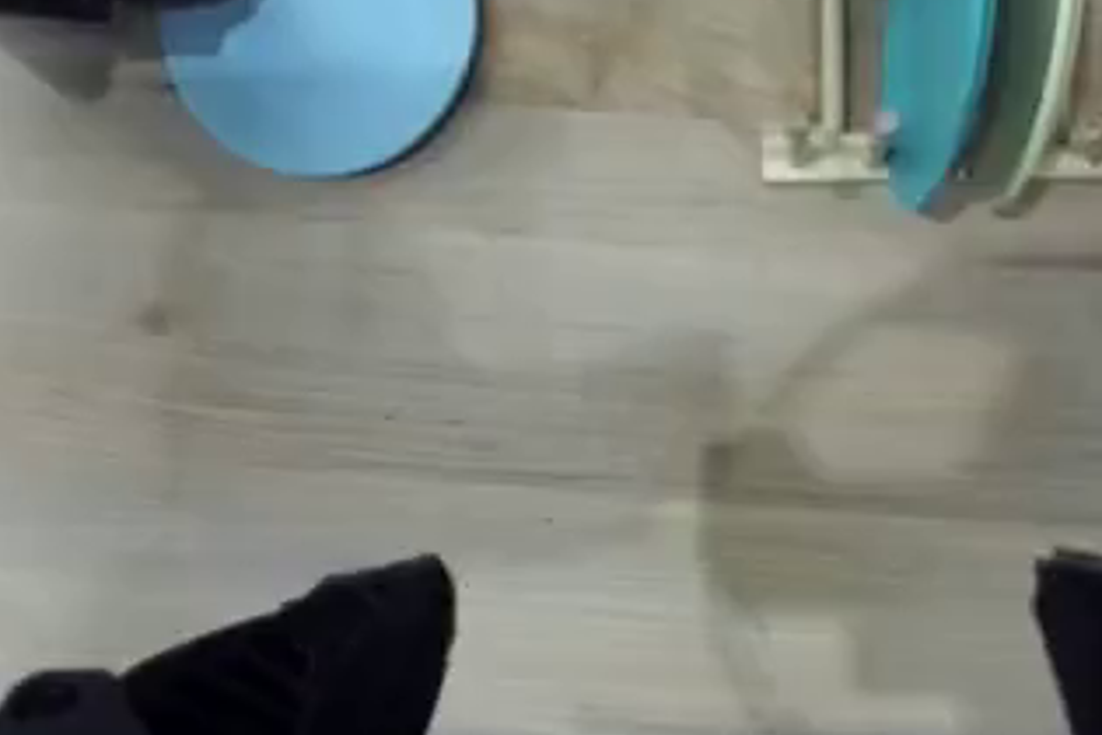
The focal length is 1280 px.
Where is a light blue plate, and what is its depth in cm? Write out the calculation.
Position in the image: (320, 64)
Edges: (162, 33), (477, 33)
Size in the image = 477 − 162 = 315 px
Real size ≈ 11.5 cm
Distance = focal length × real size ÷ size in the image = 1280 × 11.5 ÷ 315 = 46.7 cm
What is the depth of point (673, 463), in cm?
46.6
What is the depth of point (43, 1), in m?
0.38
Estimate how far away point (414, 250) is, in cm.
46.5
